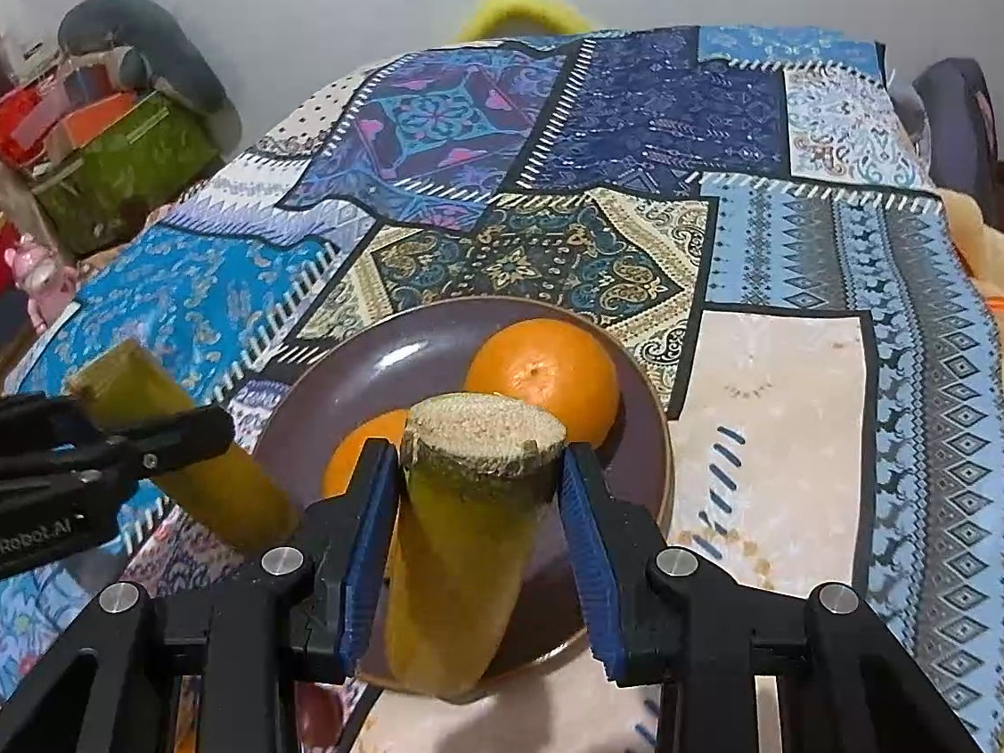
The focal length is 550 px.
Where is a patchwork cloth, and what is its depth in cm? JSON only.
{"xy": [723, 199], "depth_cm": 34.2}
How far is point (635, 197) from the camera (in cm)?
36.6
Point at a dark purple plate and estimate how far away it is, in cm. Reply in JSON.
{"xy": [412, 356], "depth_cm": 28.7}
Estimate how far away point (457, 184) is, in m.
0.433
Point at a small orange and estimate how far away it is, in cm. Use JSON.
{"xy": [550, 364], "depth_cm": 21.1}
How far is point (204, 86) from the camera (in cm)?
135.2
